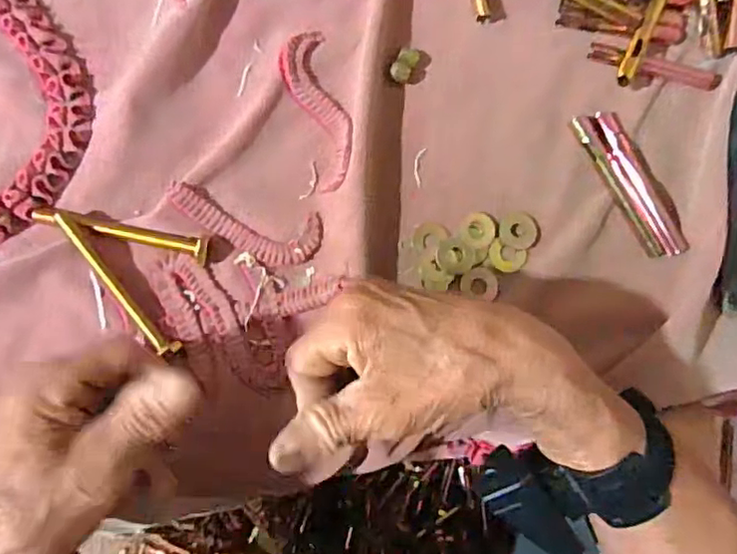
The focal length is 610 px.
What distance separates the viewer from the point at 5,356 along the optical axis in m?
0.356

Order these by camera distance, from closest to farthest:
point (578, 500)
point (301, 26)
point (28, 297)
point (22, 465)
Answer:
point (22, 465) < point (578, 500) < point (28, 297) < point (301, 26)

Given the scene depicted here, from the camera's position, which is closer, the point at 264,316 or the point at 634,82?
the point at 264,316

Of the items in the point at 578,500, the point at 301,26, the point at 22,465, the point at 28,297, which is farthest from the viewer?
the point at 301,26

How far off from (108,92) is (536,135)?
0.274 m

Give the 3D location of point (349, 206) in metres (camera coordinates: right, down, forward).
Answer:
(-0.012, -0.043, 0.371)

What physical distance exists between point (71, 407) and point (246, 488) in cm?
14.1

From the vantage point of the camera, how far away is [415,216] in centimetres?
39.3

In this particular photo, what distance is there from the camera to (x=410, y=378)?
27.7 centimetres

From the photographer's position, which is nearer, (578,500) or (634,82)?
(578,500)

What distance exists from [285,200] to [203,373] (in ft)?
0.386

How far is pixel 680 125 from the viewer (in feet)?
1.357

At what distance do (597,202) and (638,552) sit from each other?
21.0 cm

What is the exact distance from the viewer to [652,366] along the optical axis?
36.3 centimetres

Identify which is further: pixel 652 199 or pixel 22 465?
pixel 652 199

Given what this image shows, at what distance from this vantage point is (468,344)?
0.900ft

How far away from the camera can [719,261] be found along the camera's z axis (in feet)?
1.230

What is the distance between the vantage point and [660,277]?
388mm

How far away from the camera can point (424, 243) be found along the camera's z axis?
39.0 cm

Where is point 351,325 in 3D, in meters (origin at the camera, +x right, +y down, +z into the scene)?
(-0.008, 0.023, 0.287)

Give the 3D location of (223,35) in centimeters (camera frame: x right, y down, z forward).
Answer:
(-9.4, -15.6, 39.3)

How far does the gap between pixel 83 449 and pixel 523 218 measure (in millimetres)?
285

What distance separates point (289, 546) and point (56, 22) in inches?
20.91
